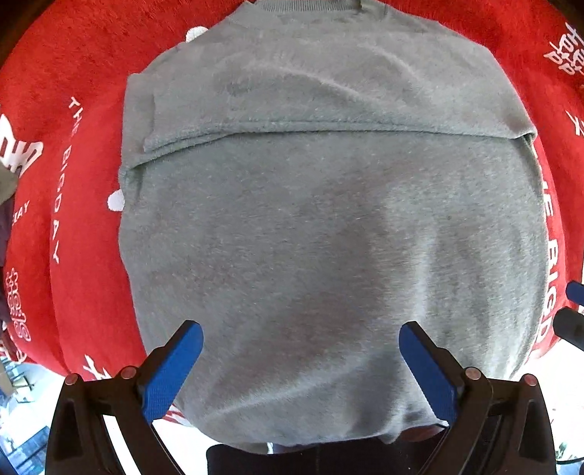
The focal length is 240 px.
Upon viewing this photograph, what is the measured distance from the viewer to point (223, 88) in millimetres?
202

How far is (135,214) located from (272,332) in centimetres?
17.7

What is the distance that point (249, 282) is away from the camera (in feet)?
0.60

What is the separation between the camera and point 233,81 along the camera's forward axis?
0.662ft

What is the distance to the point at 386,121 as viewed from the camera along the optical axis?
18.6 cm

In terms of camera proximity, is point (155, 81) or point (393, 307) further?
point (155, 81)

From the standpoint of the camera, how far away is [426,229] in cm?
17.5

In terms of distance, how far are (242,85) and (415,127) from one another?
0.18 meters

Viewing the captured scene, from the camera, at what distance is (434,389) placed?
5.8 cm

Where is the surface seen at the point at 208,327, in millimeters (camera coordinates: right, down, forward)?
(-75, 80, 186)

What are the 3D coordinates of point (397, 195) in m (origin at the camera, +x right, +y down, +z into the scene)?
(0.089, -0.036, 0.179)

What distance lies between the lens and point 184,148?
19.9cm

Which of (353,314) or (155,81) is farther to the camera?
(155,81)

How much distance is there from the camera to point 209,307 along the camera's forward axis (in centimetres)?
18.5

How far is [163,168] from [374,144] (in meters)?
0.20

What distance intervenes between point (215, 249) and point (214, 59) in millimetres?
229

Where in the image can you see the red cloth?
(87,230)

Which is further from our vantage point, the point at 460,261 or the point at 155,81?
the point at 155,81
